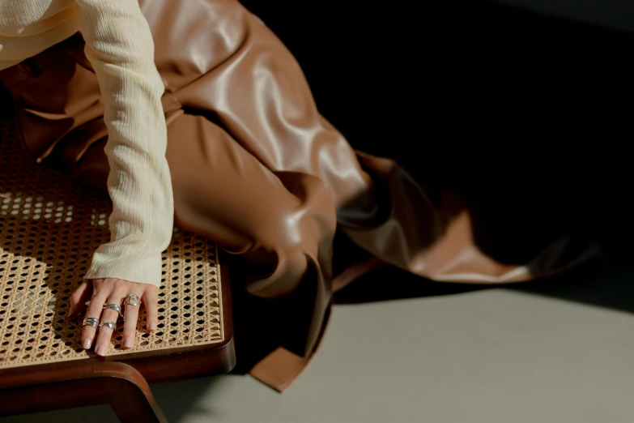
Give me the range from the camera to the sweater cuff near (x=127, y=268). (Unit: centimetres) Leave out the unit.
139.1
